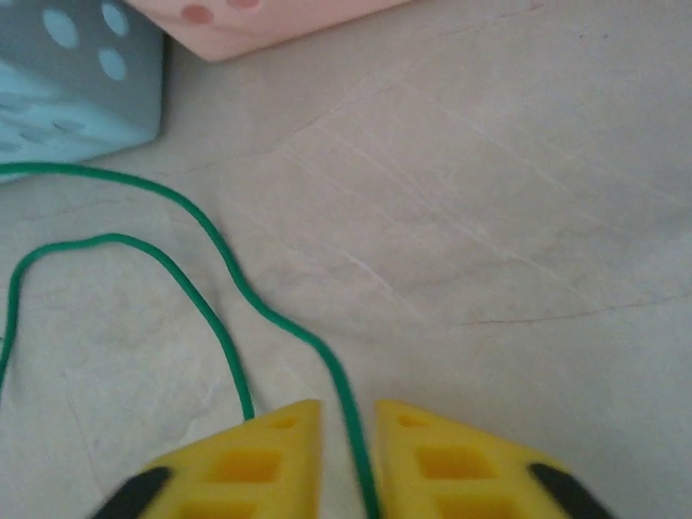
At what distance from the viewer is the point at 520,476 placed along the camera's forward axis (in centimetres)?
6.0

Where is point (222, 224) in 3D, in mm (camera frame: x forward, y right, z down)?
(129, -36, -11)

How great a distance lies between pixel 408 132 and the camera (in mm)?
110

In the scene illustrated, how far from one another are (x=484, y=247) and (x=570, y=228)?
0.72 inches

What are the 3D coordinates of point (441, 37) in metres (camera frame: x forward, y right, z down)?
(0.111, 0.026, -0.059)

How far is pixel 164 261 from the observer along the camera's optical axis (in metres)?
0.134

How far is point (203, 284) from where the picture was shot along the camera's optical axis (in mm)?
129

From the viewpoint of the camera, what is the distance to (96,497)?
0.133 metres

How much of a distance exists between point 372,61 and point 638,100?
0.213 ft

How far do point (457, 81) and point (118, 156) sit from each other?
0.118 meters

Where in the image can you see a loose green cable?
(216, 238)

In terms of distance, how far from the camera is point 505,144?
0.330 ft

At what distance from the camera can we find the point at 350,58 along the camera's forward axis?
0.120 metres

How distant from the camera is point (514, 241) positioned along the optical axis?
0.318 feet

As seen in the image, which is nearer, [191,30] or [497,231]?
[497,231]

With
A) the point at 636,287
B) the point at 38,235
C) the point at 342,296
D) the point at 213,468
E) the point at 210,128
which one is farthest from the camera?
the point at 38,235

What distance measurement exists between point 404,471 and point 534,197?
0.067 m

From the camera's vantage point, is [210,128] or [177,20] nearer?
[177,20]
